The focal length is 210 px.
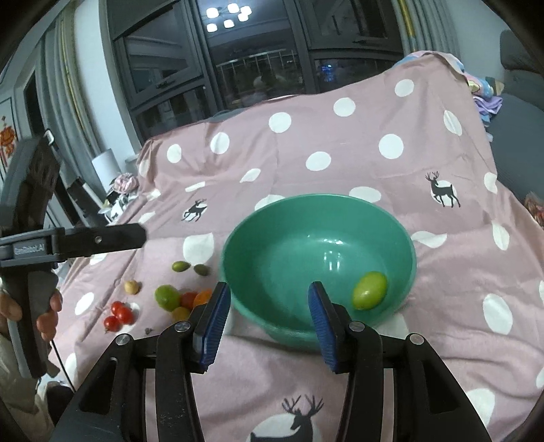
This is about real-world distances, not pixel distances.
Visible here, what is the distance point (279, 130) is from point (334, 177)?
23.9cm

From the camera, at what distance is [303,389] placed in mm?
155

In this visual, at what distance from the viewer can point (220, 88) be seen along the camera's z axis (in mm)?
1053

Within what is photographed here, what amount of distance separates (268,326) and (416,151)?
0.515 metres

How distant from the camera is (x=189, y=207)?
539mm

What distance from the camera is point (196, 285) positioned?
0.314m

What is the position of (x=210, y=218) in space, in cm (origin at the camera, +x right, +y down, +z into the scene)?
(-13.6, -3.2, 46.6)

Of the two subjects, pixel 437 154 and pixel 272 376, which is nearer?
pixel 272 376

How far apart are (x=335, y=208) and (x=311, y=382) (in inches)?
8.73

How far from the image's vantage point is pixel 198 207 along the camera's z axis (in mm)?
524

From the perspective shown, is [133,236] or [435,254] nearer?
[133,236]

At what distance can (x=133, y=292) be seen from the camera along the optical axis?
31.6 centimetres

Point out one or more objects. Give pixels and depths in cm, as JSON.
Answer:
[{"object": "green lime", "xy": [369, 290], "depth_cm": 20.4}, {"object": "green bowl", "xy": [320, 234], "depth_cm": 31.1}, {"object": "cloth", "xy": [339, 143], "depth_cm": 51.6}, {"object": "green fruit", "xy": [166, 295], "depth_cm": 26.4}, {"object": "tan fruit", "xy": [131, 287], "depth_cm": 31.5}]

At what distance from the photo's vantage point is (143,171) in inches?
26.83

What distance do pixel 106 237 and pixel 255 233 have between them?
19.5cm

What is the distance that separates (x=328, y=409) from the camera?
13.8 cm

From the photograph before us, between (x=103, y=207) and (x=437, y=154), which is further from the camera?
(x=103, y=207)

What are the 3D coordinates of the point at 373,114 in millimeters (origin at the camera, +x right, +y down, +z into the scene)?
(284, -325, 462)
